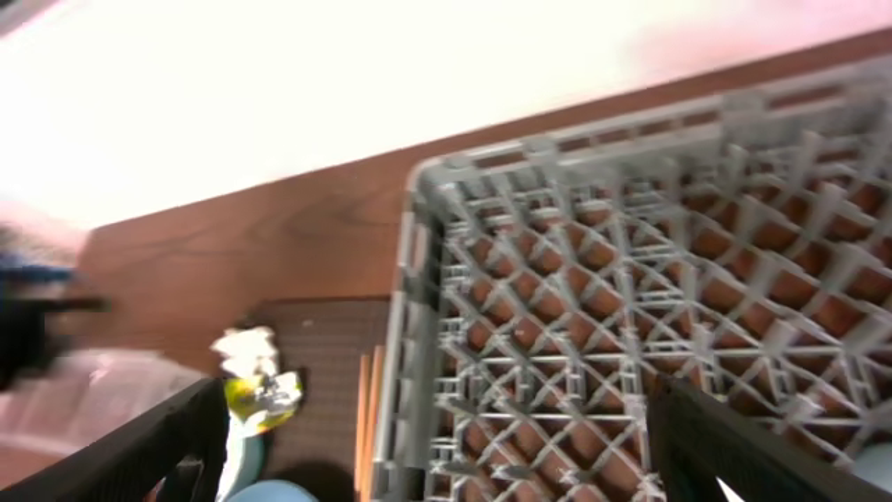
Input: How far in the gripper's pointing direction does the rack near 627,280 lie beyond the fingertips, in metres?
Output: Approximately 0.325 metres
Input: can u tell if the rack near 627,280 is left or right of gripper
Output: Right
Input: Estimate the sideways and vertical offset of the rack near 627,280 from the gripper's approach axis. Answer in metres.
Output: 0.183 metres to the right, then 0.144 metres down
